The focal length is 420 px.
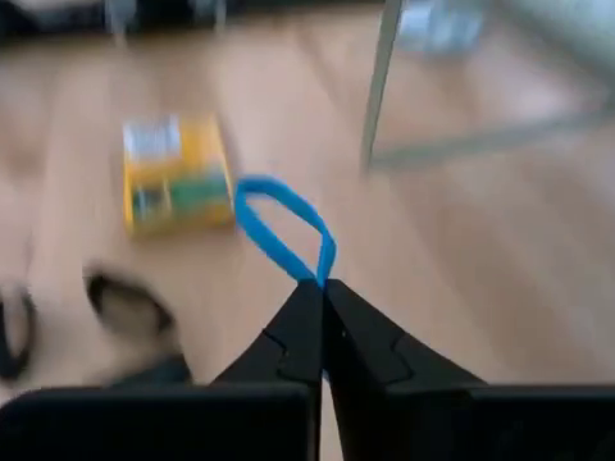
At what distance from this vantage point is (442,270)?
0.253m

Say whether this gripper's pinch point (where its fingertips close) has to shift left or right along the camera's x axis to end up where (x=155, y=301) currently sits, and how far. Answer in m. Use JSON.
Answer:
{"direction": "left", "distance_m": 0.089}

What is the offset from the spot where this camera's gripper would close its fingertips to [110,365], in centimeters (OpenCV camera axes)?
(-10.5, 5.1, 9.6)

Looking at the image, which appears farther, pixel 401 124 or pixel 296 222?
pixel 401 124

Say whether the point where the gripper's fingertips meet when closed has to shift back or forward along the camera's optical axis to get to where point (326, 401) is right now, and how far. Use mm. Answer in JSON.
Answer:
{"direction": "forward", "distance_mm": 89}

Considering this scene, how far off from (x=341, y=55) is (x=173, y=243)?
0.273m

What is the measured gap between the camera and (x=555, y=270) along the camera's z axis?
25.7 cm

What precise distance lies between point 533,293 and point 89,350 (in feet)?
0.811

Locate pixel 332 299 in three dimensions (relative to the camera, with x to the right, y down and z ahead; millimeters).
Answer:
(5, 15, 91)

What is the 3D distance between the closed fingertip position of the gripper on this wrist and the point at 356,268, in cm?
14.4

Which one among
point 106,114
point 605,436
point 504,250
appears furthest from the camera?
point 106,114

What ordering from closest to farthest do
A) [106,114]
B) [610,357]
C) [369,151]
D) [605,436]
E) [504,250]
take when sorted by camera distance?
[605,436], [610,357], [504,250], [369,151], [106,114]

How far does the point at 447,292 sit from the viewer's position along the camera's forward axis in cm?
24.3

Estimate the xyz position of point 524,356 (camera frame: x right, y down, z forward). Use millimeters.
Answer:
(112, 65, 220)

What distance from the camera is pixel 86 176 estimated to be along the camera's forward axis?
0.968 ft

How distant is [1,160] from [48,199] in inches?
2.63

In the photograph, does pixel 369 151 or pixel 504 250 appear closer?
pixel 504 250

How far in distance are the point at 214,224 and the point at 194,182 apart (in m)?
0.035

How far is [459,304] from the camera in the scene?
23.8 centimetres

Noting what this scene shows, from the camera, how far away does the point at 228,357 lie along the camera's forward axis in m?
0.212

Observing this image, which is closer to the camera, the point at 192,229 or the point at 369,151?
the point at 192,229

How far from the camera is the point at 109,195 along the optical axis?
283mm

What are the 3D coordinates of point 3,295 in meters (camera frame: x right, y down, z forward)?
(-0.174, 0.037, 0.227)

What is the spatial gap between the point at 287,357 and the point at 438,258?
0.212m

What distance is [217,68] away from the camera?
399 millimetres

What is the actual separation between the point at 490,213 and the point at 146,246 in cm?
22.6

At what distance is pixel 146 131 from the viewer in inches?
12.43
